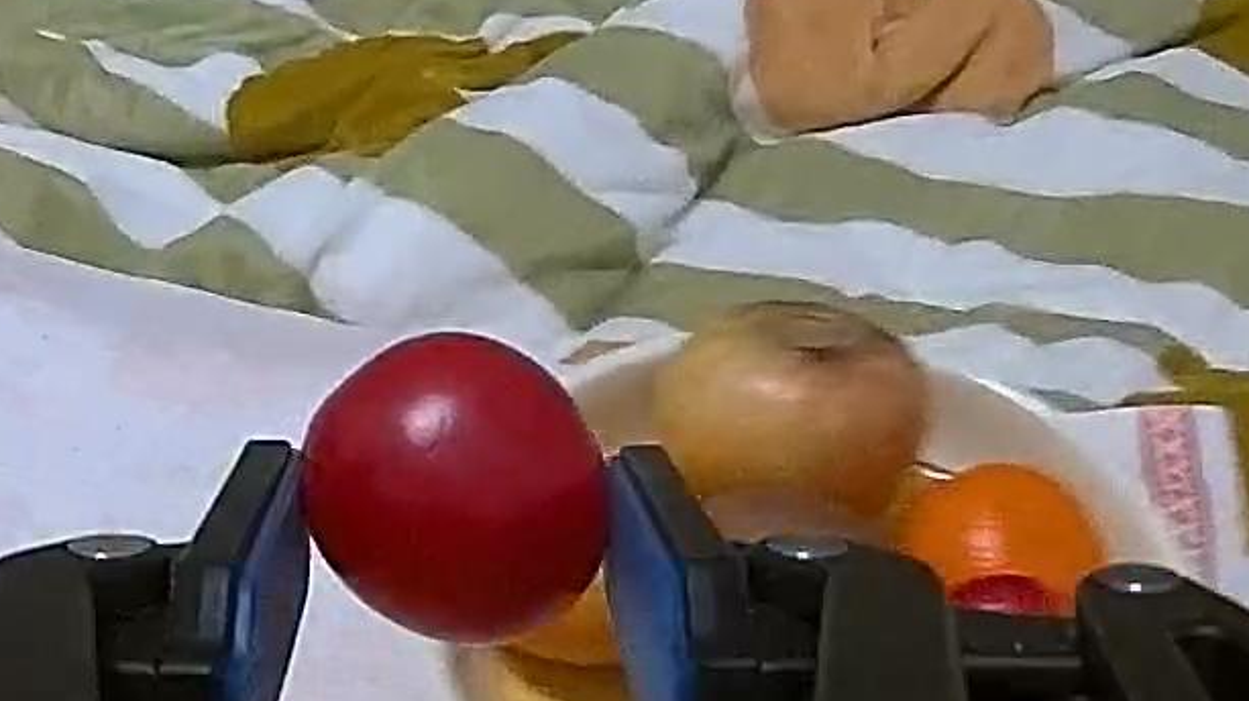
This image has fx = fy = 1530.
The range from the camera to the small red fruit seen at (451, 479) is 14 centimetres.
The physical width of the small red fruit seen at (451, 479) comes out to 3 centimetres.
